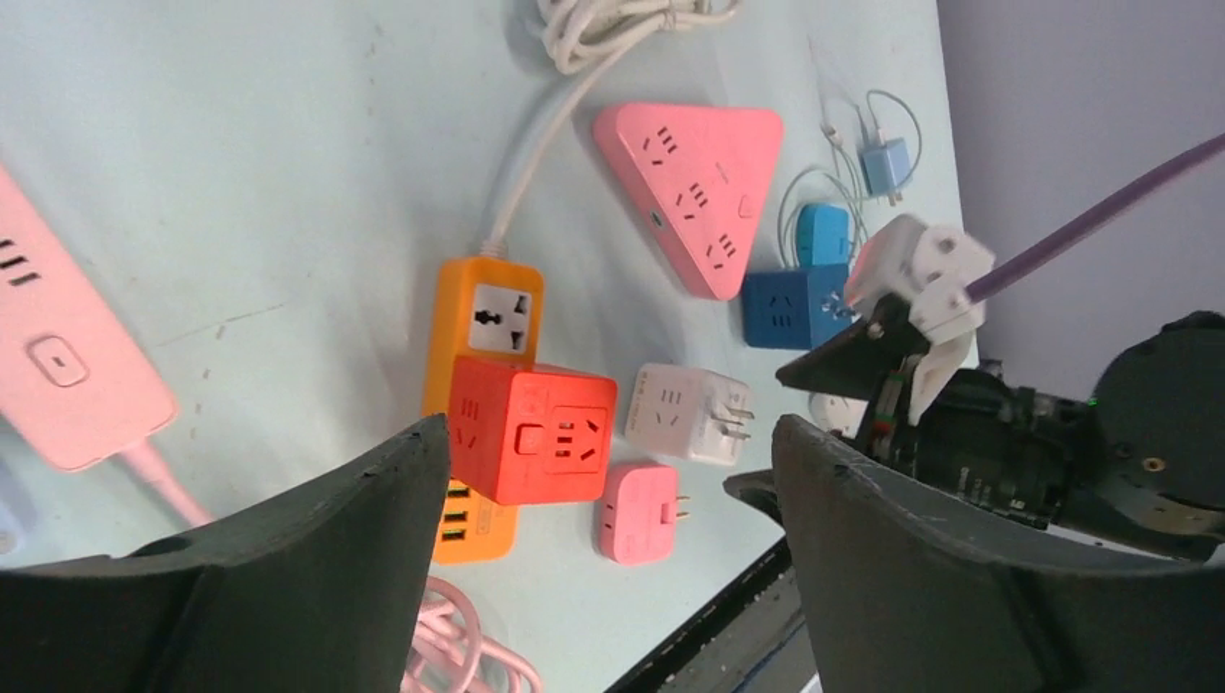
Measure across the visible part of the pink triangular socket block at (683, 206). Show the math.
Real span ≈ 11.4 cm
Opposite edges: (680, 278), (689, 105)
Span in the image = √((689 − 680)² + (278 − 105)²) = 173 px
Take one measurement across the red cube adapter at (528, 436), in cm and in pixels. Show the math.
Real span ≈ 6.1 cm
Opposite edges: (521, 505), (536, 365)
Span in the image = √((536 − 521)² + (505 − 365)²) = 141 px
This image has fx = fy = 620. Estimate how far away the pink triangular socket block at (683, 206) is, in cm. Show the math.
Depth = focal length × real span ÷ span in the image = 620 × 11.4 ÷ 173 = 40.9 cm
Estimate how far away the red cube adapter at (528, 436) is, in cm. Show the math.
Depth = focal length × real span ÷ span in the image = 620 × 6.1 ÷ 141 = 26.8 cm
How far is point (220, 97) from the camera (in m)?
0.272
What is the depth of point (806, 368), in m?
0.387
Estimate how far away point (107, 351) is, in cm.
22.9
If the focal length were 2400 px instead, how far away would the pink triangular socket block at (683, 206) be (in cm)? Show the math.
Depth = focal length × real span ÷ span in the image = 2400 × 11.4 ÷ 173 = 158.2 cm
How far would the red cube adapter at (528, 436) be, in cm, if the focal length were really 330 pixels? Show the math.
Depth = focal length × real span ÷ span in the image = 330 × 6.1 ÷ 141 = 14.3 cm
